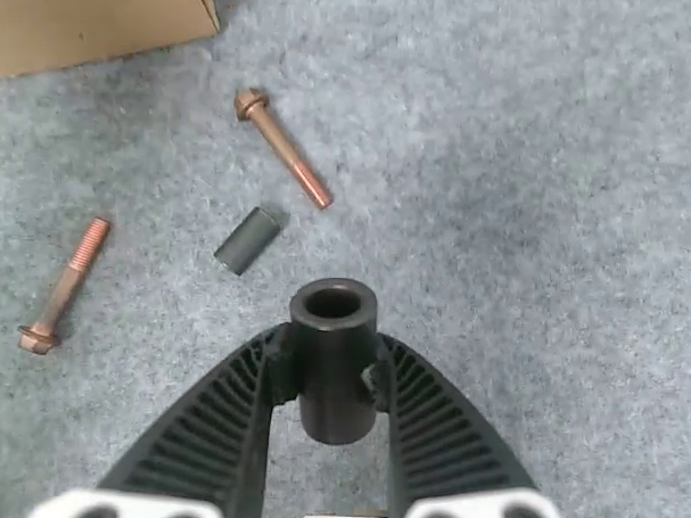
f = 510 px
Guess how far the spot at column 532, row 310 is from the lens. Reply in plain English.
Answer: Measured from the camera, the spot at column 532, row 310 is 27.0 cm away.
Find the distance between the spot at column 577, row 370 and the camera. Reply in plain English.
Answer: The range from the camera to the spot at column 577, row 370 is 26.5 cm.
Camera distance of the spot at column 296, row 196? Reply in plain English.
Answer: From where the picture was taken, the spot at column 296, row 196 is about 28.3 cm away.
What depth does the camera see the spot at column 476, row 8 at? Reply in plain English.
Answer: The distance from the camera to the spot at column 476, row 8 is 29.6 cm.
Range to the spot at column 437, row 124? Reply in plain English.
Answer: From the viewpoint of this photo, the spot at column 437, row 124 is 28.6 cm away.
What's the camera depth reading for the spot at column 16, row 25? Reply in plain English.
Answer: The camera is separated from the spot at column 16, row 25 by 25.4 cm.
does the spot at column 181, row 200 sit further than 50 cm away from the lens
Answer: no
